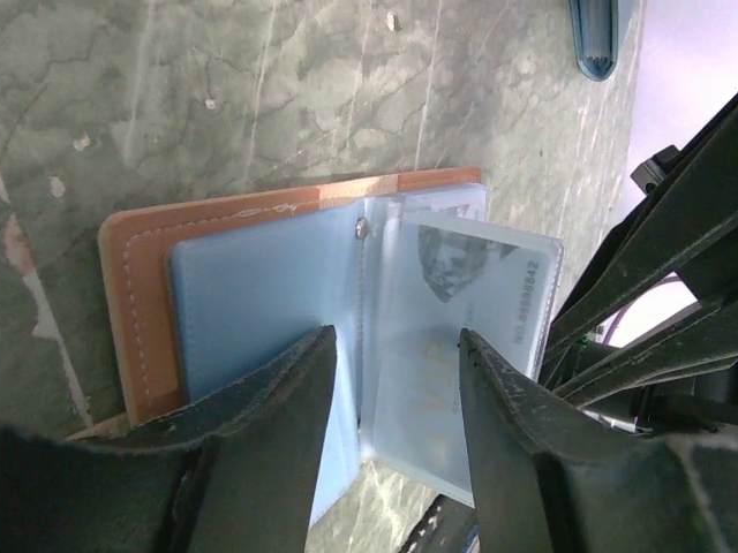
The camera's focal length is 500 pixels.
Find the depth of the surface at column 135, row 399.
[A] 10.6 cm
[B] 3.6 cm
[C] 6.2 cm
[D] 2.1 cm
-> A
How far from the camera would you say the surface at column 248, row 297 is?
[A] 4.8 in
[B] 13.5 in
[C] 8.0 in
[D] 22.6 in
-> A
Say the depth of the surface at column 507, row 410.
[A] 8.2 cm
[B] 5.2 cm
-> A
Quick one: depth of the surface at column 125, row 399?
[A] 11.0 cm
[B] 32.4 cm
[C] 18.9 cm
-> A
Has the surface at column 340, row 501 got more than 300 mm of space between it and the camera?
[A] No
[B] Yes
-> A
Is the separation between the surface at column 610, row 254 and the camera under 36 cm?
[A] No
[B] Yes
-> B
